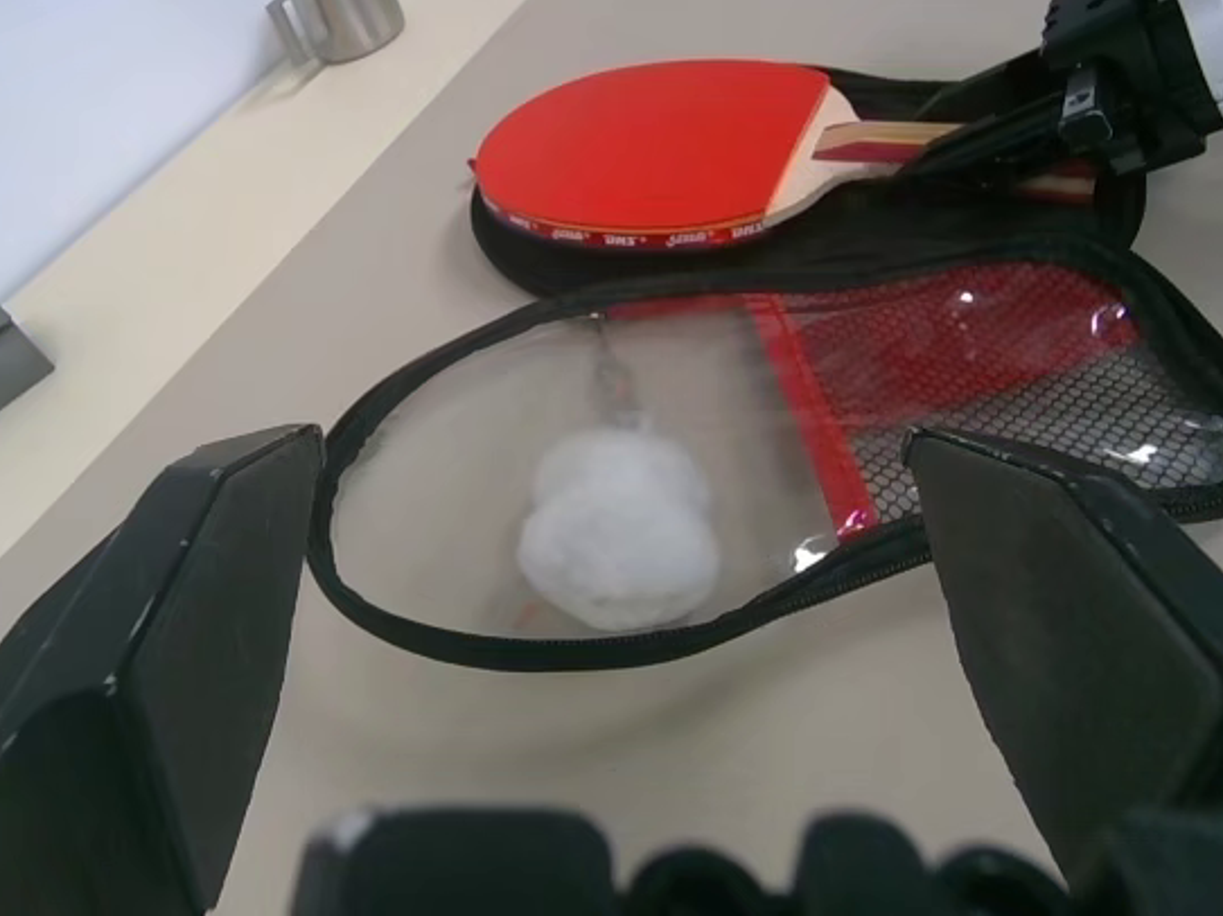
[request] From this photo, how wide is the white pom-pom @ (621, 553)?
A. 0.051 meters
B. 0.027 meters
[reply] A
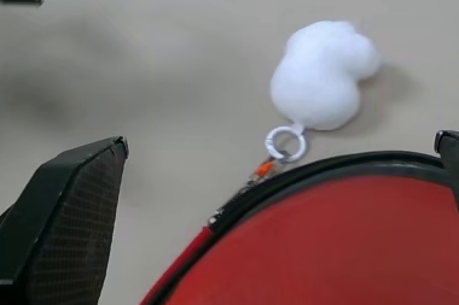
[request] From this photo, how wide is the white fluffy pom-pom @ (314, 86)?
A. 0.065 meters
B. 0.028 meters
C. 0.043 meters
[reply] C
